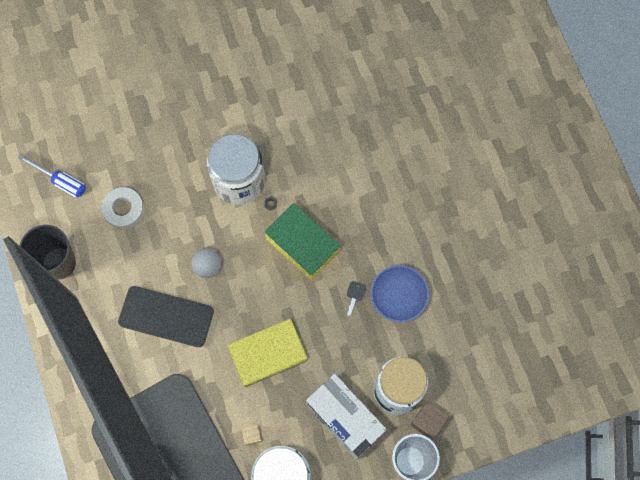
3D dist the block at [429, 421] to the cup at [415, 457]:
0.07 m
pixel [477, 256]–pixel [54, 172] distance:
0.70 m
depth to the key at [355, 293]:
1.53 m
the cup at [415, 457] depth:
1.46 m
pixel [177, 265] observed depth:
1.55 m
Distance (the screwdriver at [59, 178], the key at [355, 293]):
0.52 m
